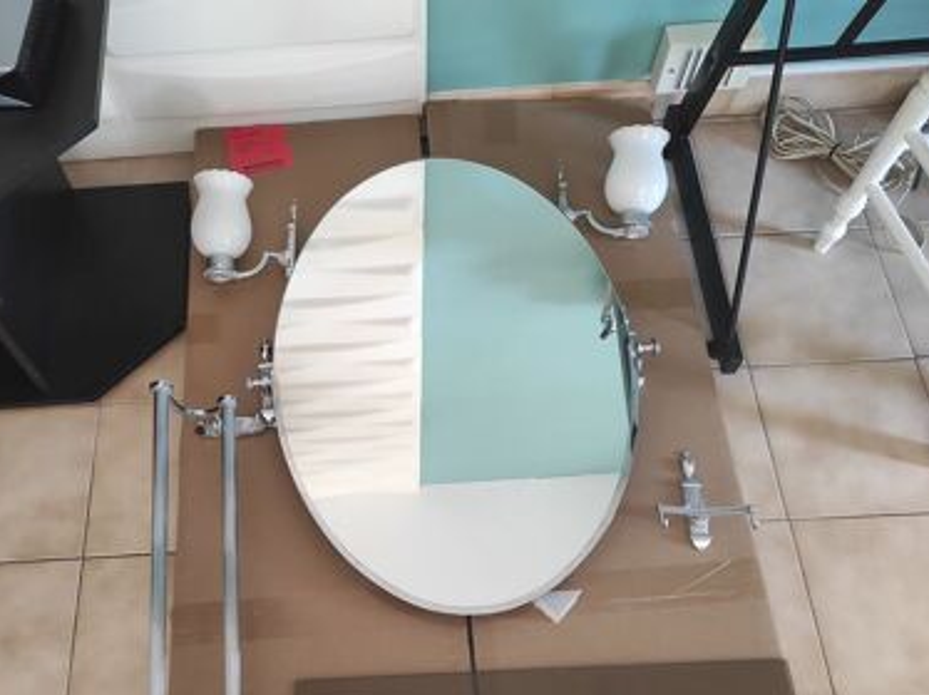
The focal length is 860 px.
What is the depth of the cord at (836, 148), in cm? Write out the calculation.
Edges: (774, 125), (916, 183)
True span ≈ 33.5 cm
Span in pixels = √((916 − 774)² + (183 − 125)²) = 153 px
Depth = focal length × true span ÷ span in pixels = 860 × 33.5 ÷ 153 = 188.3 cm
